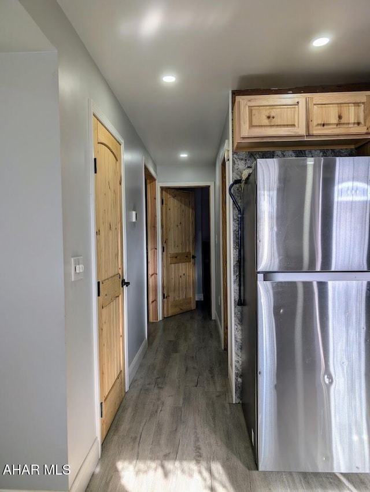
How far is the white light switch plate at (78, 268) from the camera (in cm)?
164.4
